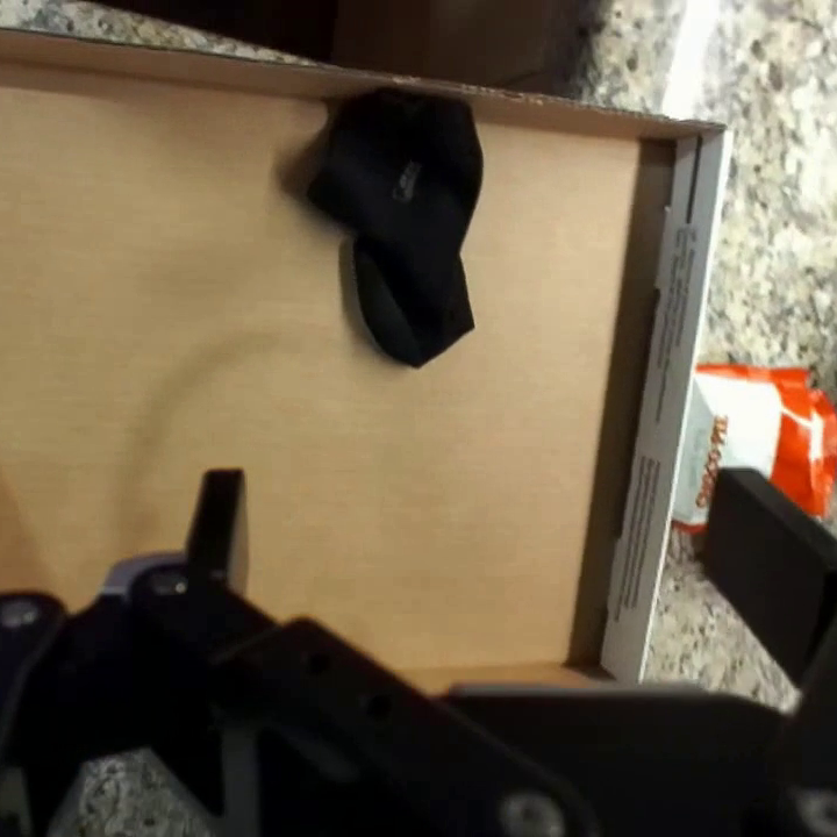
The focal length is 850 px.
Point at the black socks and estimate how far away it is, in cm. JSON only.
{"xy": [406, 221], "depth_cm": 42.3}
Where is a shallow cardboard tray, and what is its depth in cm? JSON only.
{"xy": [99, 290], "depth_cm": 41.4}
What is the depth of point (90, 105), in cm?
39.5
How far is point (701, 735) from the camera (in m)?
0.09
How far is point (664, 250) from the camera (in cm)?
48.2
